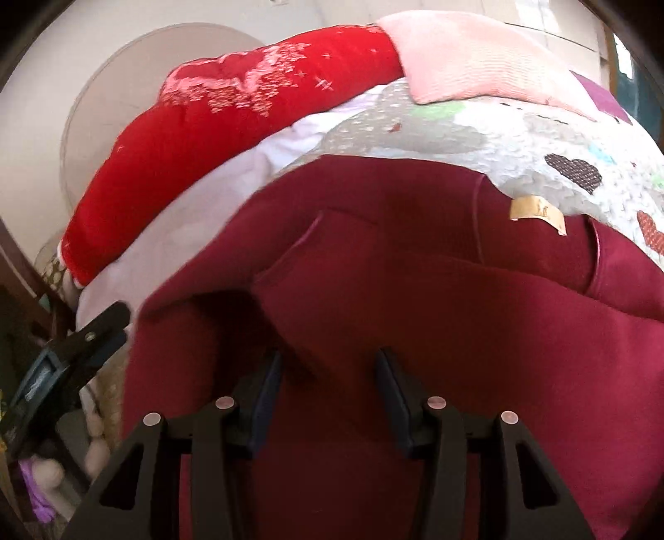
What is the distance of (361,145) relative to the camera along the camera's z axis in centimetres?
27.2

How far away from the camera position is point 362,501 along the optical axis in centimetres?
7.9

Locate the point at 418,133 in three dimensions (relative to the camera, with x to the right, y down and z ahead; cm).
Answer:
(10.9, -18.1, 25.2)

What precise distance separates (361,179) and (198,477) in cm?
17.7

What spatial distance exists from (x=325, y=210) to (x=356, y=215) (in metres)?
0.020

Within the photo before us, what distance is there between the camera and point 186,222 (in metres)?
0.307

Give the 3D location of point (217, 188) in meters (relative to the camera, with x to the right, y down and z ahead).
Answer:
(-0.157, -0.139, 0.324)

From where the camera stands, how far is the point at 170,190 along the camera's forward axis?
0.341 m

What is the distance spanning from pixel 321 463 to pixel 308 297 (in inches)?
3.16

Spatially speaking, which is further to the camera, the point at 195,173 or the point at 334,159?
the point at 195,173

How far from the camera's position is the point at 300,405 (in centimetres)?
10.9

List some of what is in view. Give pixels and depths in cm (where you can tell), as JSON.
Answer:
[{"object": "tan neck label", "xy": [535, 214]}, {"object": "dark red sweater", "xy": [415, 315], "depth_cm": 12.0}]

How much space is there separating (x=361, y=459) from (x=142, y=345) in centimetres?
12.0

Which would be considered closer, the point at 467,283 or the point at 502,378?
the point at 502,378

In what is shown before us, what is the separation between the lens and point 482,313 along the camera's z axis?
11.0 cm

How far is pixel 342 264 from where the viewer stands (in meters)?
0.135

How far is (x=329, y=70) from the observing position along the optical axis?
35.7cm

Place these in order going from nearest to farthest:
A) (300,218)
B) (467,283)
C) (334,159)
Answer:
(467,283), (300,218), (334,159)
